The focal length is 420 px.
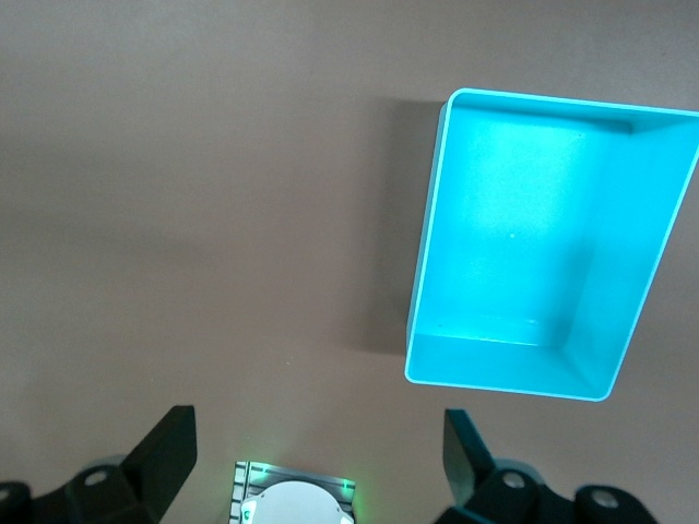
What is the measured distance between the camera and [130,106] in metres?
0.501

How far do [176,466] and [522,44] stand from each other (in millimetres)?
511

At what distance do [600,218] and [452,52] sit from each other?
0.268 m

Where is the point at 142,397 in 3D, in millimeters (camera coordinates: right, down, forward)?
(-322, 206, 645)

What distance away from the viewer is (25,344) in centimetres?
62.1

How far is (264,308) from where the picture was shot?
584mm

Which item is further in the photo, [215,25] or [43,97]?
[43,97]

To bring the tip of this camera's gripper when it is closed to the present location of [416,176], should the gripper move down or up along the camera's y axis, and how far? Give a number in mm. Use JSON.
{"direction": "up", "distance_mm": 166}

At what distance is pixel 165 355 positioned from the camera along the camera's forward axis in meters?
0.617

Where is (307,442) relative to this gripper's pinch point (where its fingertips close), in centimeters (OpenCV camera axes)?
(-5.9, 22.0, 49.6)

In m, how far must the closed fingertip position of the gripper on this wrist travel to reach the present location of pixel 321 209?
0.392

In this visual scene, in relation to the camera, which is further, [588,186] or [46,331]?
[46,331]

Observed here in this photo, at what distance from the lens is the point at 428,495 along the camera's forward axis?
2.245 feet

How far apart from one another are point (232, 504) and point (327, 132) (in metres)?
0.628

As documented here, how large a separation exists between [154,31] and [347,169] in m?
0.267

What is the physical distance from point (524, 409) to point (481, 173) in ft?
1.177

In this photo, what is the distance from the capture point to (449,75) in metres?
0.475

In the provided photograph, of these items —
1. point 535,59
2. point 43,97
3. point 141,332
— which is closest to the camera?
point 535,59

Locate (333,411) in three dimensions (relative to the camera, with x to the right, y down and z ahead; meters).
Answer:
(-0.028, 0.222, 0.637)

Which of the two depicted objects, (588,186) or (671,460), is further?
(671,460)

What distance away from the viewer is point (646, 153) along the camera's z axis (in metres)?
0.448

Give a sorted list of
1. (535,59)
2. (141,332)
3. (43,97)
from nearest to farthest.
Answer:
(535,59) < (43,97) < (141,332)

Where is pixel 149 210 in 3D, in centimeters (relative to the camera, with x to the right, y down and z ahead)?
(-26.3, -6.9, 54.3)

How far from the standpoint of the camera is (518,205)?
20.43 inches

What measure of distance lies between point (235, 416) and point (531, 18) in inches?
25.79

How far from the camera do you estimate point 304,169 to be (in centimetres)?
51.8

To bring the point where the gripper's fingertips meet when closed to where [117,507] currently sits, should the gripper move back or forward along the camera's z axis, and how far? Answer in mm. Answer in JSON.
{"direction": "back", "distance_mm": 70}
